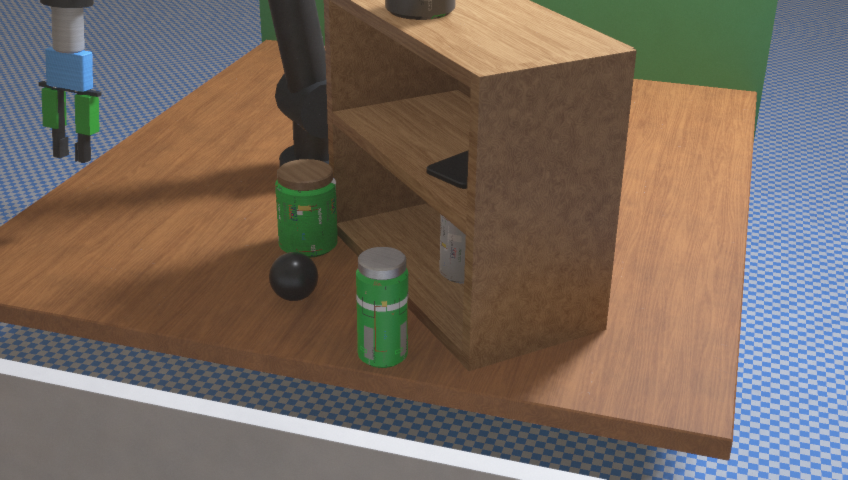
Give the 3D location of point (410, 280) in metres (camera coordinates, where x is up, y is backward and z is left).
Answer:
(-0.054, -1.420, 0.018)

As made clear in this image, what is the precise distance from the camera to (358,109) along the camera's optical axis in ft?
4.891

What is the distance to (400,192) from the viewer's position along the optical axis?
1595 millimetres

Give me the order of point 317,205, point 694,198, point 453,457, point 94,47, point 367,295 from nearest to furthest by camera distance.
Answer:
point 453,457, point 367,295, point 317,205, point 694,198, point 94,47

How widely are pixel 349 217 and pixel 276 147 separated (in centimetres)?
34.3

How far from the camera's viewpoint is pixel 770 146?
11.519ft

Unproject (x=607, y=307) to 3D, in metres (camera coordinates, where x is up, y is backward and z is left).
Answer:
(-0.084, -1.334, -0.229)

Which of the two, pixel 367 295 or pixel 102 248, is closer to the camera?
pixel 367 295

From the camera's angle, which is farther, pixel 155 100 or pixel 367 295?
pixel 155 100

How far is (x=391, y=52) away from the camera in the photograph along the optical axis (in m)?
1.486

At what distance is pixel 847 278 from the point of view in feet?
9.013

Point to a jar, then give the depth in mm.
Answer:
[306, 207], 1463 mm

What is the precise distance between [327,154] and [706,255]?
0.611 m

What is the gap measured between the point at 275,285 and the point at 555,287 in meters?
0.362

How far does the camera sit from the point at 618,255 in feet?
5.000

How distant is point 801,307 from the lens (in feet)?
8.591

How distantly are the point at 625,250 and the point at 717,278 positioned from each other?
0.138 meters

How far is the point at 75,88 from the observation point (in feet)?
4.838
